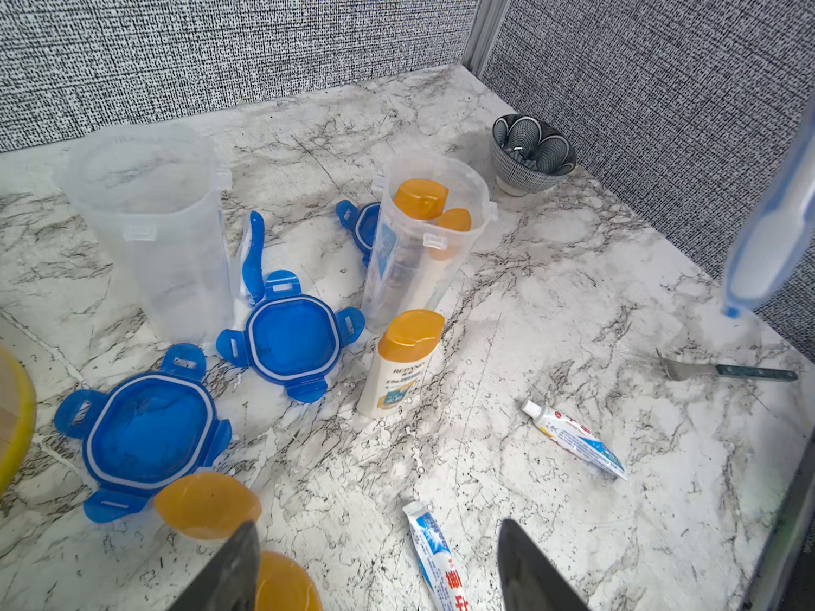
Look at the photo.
To reach the lid at (411, 337), the hand has to go right.
The along-axis distance from the fingertips to the lid at (411, 337) works out to 5in.
